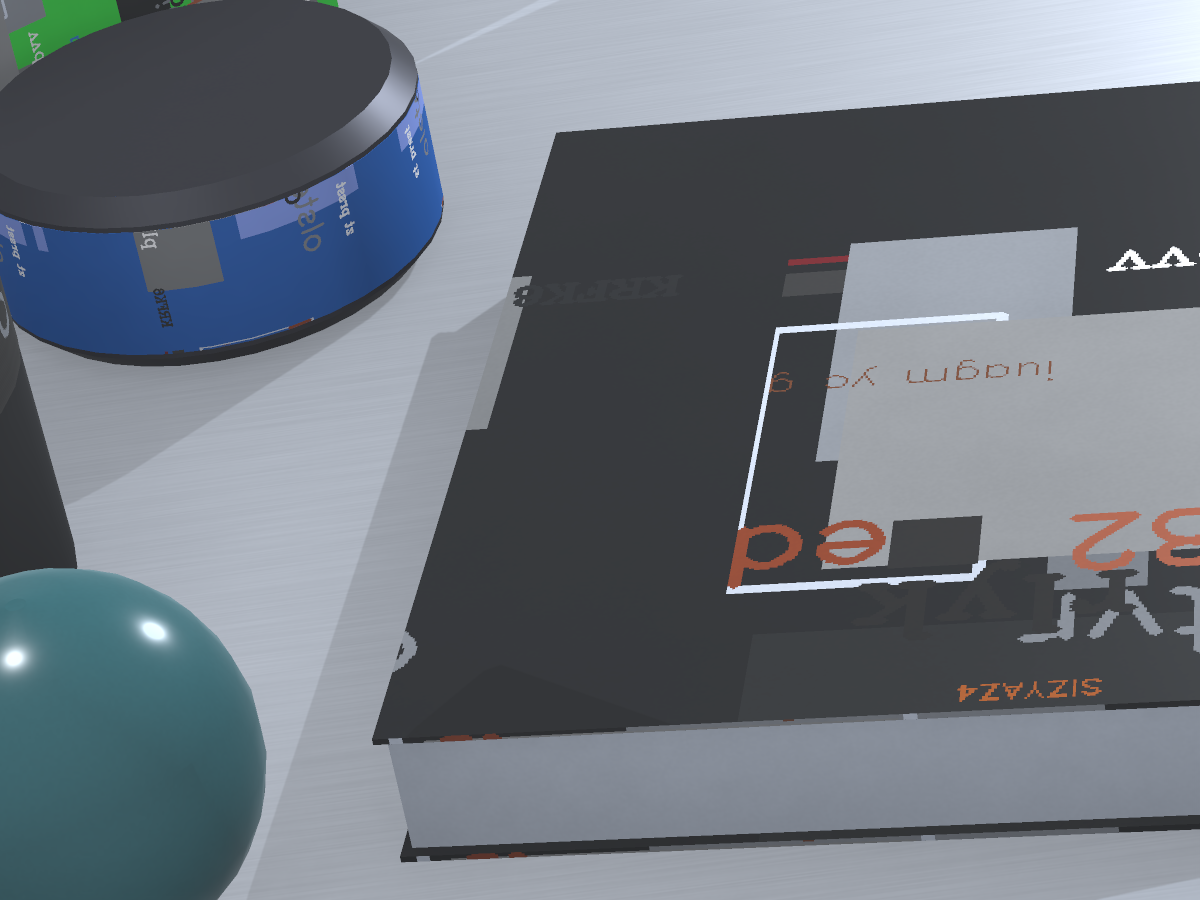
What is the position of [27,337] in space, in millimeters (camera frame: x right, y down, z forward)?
(-106, -21, 711)

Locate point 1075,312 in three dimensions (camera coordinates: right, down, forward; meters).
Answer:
(0.076, -0.022, 0.615)

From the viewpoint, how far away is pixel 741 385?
61.3 cm

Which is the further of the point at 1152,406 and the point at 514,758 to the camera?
the point at 1152,406

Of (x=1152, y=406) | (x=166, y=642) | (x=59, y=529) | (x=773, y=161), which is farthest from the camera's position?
(x=773, y=161)

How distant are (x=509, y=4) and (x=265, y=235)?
0.139 meters

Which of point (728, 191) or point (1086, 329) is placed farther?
point (728, 191)

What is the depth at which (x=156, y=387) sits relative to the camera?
68.8 cm

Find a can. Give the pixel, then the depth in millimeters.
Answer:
[212, 181], 675 millimeters

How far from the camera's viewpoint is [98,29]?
744 millimetres

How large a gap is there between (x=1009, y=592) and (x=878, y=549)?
0.078ft

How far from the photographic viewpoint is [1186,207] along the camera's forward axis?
638 mm

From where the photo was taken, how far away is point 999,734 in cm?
53.5

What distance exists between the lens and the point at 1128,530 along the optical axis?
0.561 metres

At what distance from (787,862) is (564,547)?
65 millimetres

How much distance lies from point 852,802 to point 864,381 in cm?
8.8

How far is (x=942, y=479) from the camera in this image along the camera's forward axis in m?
0.581

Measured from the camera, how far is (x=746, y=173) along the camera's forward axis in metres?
0.673
